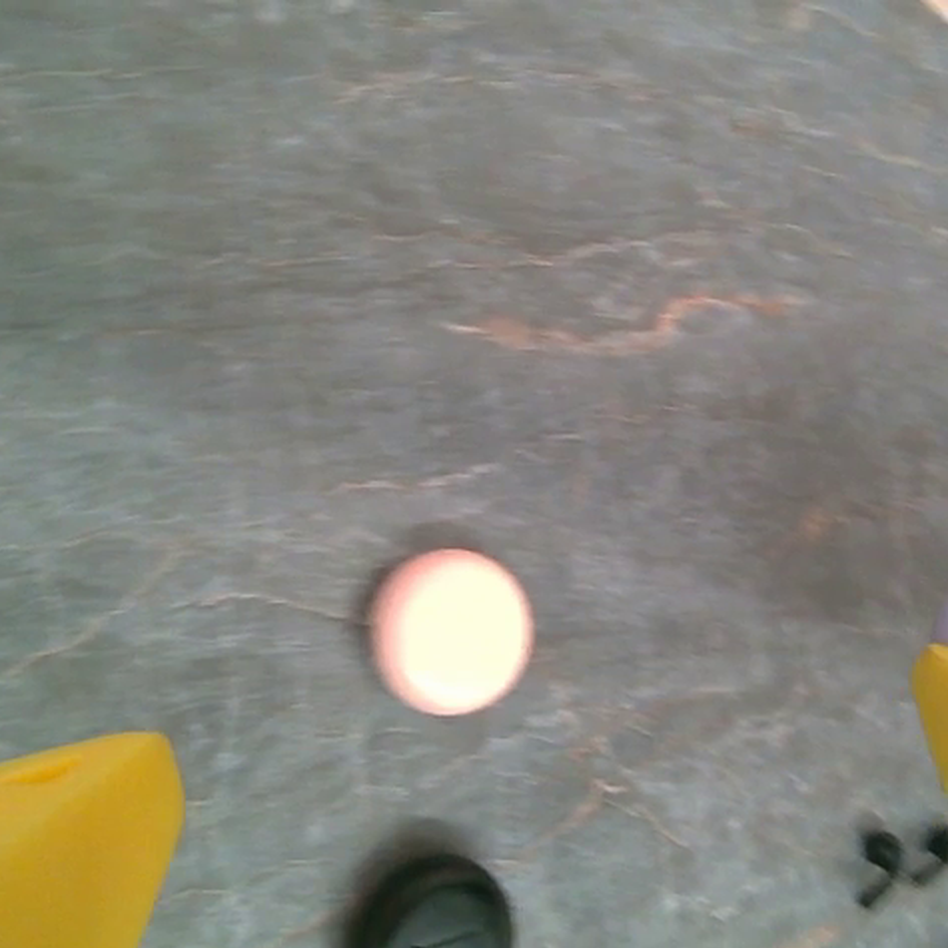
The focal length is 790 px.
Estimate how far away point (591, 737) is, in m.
0.27
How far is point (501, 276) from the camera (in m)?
0.28
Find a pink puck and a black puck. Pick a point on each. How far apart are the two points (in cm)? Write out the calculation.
Pink puck: pixel (450, 631), depth ≈ 23.2 cm
Black puck: pixel (430, 913), depth ≈ 21.9 cm
Gap in the image plane ≈ 7.7 cm
Depth gap = 23.2 - 21.9 = 1.3 cm
Total distance = sqrt(gap in the image plane^2 + depth gap^2) = sqrt(7.7^2 + 1.3^2) = 7.8 cm
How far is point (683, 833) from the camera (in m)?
0.29
